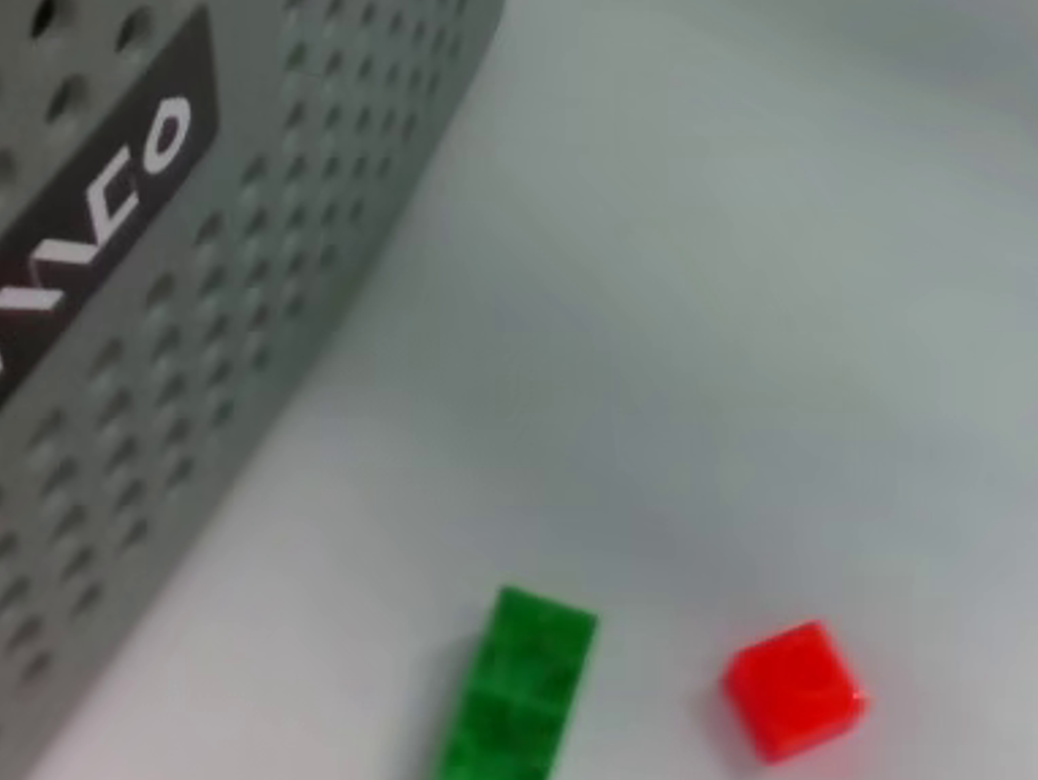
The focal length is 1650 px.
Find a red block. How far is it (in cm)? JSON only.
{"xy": [792, 688], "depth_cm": 24.6}
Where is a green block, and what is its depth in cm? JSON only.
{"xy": [514, 710], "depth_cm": 23.3}
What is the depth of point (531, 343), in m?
0.281
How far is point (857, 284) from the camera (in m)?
0.302
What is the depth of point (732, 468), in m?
0.274
